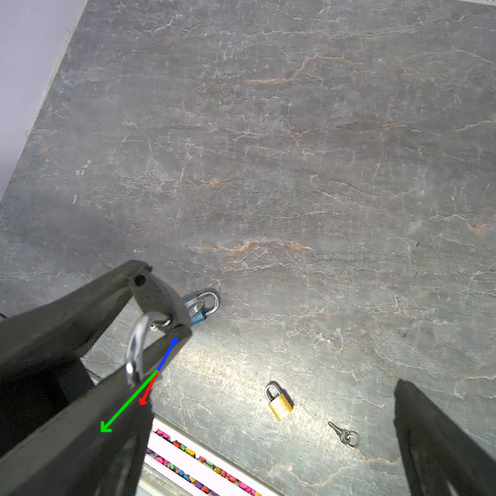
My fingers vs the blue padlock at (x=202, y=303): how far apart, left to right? 103 millimeters left
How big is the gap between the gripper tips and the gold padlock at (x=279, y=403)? approx. 324 millimeters
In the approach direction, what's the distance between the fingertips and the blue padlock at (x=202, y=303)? approx. 276 millimeters
